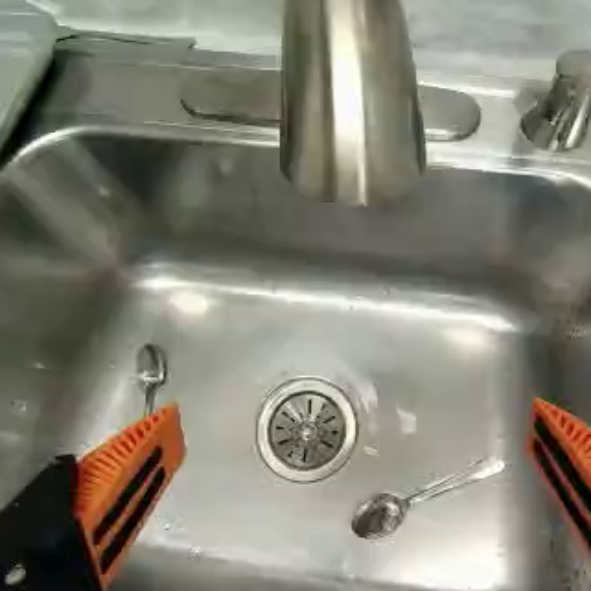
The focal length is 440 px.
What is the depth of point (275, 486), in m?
0.47
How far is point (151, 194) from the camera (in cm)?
44.7
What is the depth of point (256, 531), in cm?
45.2
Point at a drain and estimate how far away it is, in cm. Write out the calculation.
Position in the image: (308, 429)
Endpoints: (307, 378), (307, 481)
Size in the image = 481 - 378 = 103 px
Physical size ≈ 11.2 cm
Distance = focal length * physical size / size in the image = 440 * 11.2 / 103 = 47.8 cm
